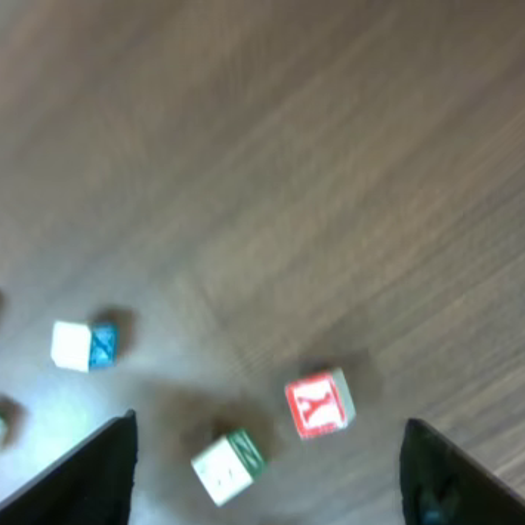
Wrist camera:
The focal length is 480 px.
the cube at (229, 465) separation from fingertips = 214 mm
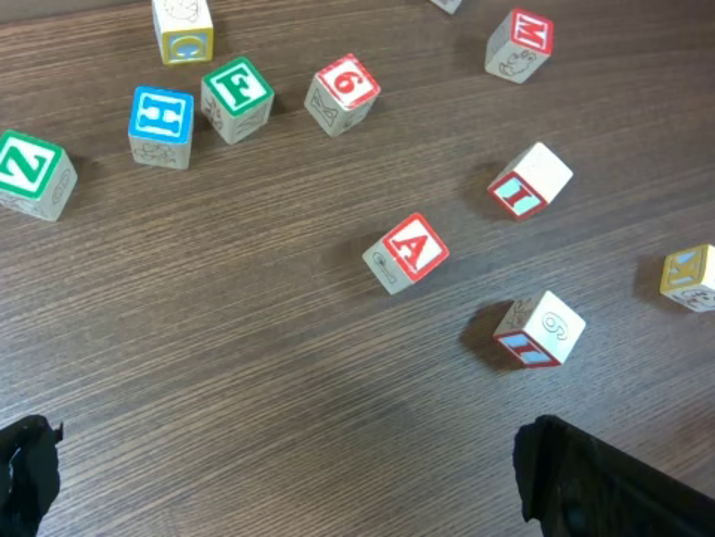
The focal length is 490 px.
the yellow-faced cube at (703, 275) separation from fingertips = 316 mm
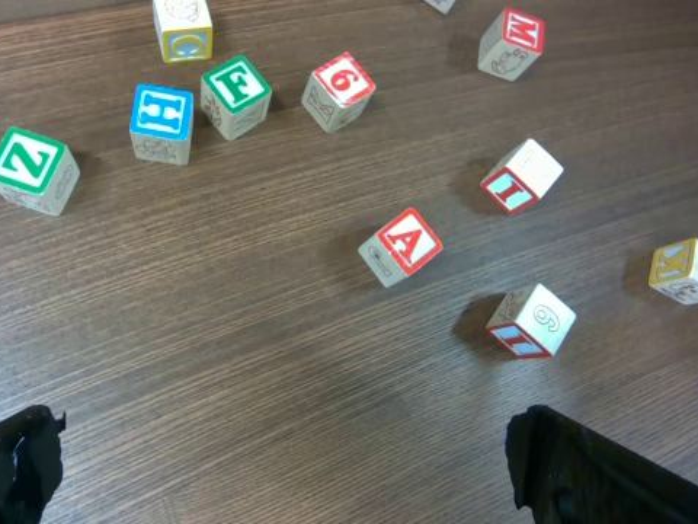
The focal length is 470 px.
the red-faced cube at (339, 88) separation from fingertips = 224 mm
